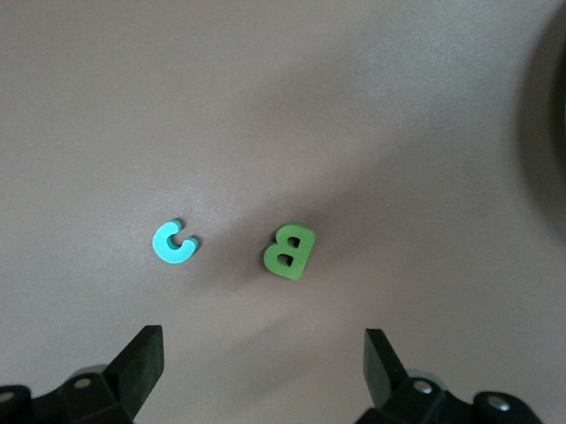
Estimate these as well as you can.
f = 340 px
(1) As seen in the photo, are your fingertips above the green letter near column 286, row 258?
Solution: no
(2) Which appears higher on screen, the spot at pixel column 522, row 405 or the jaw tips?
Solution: the jaw tips
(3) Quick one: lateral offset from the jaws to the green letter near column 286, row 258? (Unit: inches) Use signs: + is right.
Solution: +0.4
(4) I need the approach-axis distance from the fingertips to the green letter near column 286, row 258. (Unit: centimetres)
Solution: 4.9
